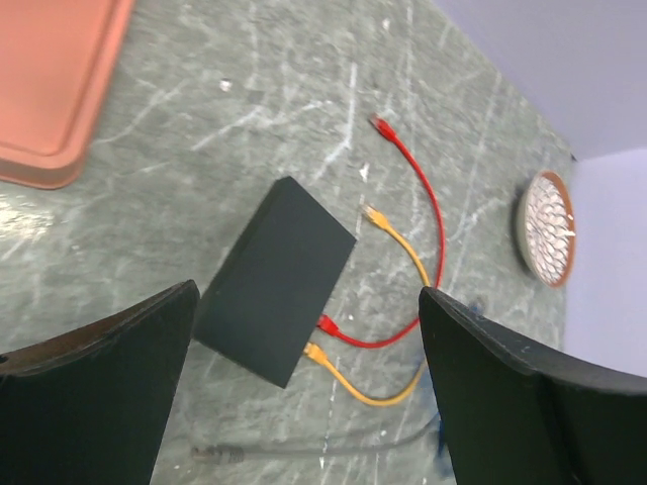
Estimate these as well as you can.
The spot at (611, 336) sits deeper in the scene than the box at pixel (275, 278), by 42.5 cm.
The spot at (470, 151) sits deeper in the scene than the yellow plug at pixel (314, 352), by 22.6 cm.
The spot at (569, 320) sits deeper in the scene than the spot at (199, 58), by 48.7 cm.
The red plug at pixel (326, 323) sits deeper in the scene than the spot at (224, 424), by 5.1 cm.
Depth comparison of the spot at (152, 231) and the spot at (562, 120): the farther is the spot at (562, 120).
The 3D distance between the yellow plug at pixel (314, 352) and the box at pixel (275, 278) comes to 8.4 cm.
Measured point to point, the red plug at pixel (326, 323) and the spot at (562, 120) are 68.9 cm apart.
